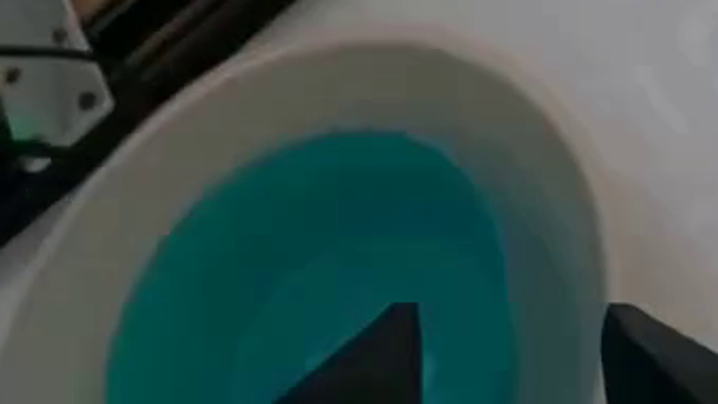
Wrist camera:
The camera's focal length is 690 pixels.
- Now find how far point [469, 214] is from point [149, 193]. [millimetres] Digits only.
= 107
- How far back from the lens is point [469, 214]? [millimetres] Digits only.
= 220
- Which is farther from the spot the photo was taken from, point [149, 193] or point [693, 195]?
= point [149, 193]
- Depth of point [142, 383] from the viewer? [millimetres] Digits only.
= 239
- At what distance from the camera does point [706, 102] appear? [millimetres] Digits only.
= 215
- Give the range difference of point [602, 34] relative to point [666, 187]. [millimetres] Digits only.
= 33
- How long would a straight line from point [693, 195] to point [602, 34] be? [millimetres] Digits only.
= 72
